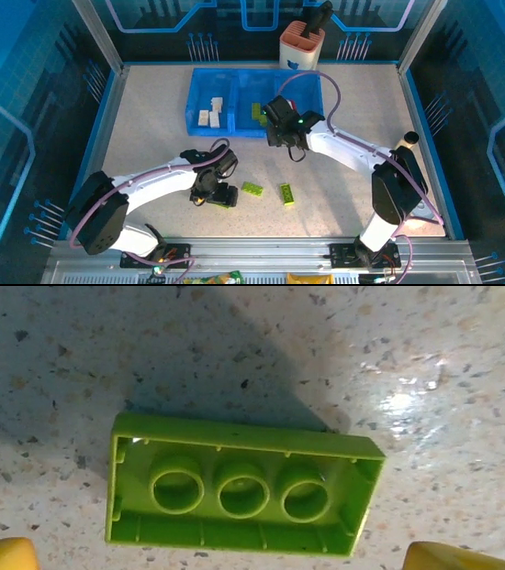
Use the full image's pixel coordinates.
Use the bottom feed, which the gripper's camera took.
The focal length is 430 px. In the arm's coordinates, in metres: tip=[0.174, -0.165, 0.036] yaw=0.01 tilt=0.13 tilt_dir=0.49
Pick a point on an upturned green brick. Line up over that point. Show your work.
Upturned green brick: pixel (240, 497)
Going straight down, the gripper lands at: (211, 516)
Gap right in the image ≈ 0.008 m
Gap up in the image ≈ 0.004 m
Image right, in the arm's axes = (cos(yaw), sin(yaw)) = (cos(0.01), sin(0.01)) = (1.000, 0.010)
Image up, in the arm's axes = (-sin(yaw), cos(yaw)) = (-0.010, 1.000)
Move = gap right × image right + gap up × image up = 0.008 × (1.000, 0.010) + 0.004 × (-0.010, 1.000) = (0.008, 0.004) m
Target = tip + move = (0.174, -0.165) + (0.008, 0.004) = (0.182, -0.161) m
Distance to move = √(0.008² + 0.004²) = 0.009 m
Lined up to begin with (within 0.02 m)? 0.009 < 0.02, so yes
